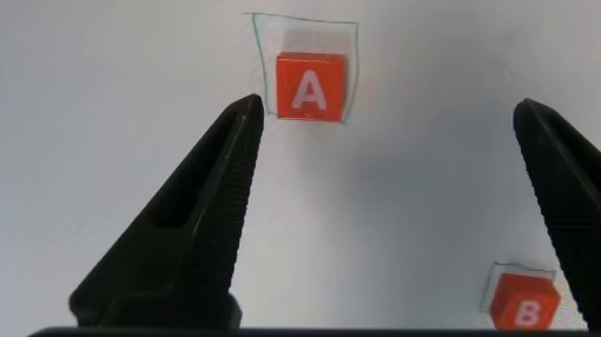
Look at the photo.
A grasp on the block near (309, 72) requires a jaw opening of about 3.0 cm.
